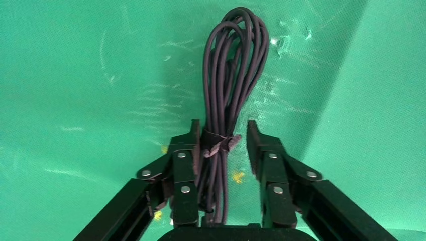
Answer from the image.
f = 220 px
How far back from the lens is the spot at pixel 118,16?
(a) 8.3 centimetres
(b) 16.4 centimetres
b
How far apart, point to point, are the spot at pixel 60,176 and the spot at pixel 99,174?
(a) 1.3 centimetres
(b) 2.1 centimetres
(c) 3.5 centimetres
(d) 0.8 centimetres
c
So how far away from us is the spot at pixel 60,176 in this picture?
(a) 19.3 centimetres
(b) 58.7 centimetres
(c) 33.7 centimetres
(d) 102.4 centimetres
a
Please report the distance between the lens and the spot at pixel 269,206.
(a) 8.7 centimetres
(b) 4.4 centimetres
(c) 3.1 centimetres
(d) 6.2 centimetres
a
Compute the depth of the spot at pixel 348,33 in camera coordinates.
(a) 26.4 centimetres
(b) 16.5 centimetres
b
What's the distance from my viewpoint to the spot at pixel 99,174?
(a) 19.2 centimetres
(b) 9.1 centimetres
a
